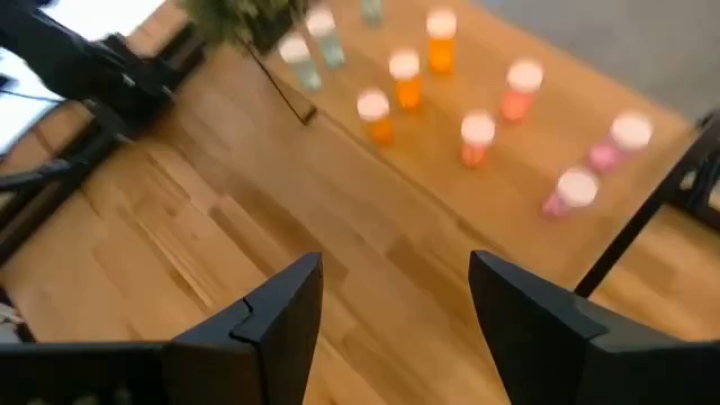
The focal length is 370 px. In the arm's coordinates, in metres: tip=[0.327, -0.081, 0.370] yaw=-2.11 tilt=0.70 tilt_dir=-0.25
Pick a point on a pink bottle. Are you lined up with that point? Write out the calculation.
Pink bottle: pixel (628, 136)
Going straight down, the gripper lands at: (444, 307)
Gap right in the image ≈ 0.148 m
Gap up in the image ≈ 0.114 m
Image right, in the arm's axes = (cos(yaw), sin(yaw)) = (cos(-2.11), sin(-2.11)) = (-0.513, -0.858)
Image up, in the arm's axes = (-sin(yaw), cos(yaw)) = (0.858, -0.513)
Move = gap right · image right + gap up · image up = 0.148 · (-0.513, -0.858) + 0.114 · (0.858, -0.513) = (0.022, -0.185) m
Target = tip + move = (0.327, -0.081) + (0.022, -0.185) = (0.349, -0.266) m
Length of the move = √(0.022² + (-0.185)²) = 0.186 m
Lined up (within 0.02 m)? 0.186 ≥ 0.02, so no
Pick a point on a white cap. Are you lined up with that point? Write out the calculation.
White cap: pixel (525, 73)
Going straight down, the gripper lands at: (444, 307)
Gap right in the image ≈ 0.083 m
Gap up in the image ≈ 0.178 m
Image right, in the arm's axes = (cos(yaw), sin(yaw)) = (cos(-2.11), sin(-2.11)) = (-0.513, -0.858)
Image up, in the arm's axes = (-sin(yaw), cos(yaw)) = (0.858, -0.513)
Move = gap right · image right + gap up · image up = 0.083 · (-0.513, -0.858) + 0.178 · (0.858, -0.513) = (0.110, -0.163) m
Target = tip + move = (0.327, -0.081) + (0.110, -0.163) = (0.437, -0.244) m
Length of the move = √(0.110² + (-0.163)²) = 0.197 m
Lined up (within 0.02 m)? 0.197 ≥ 0.02, so no
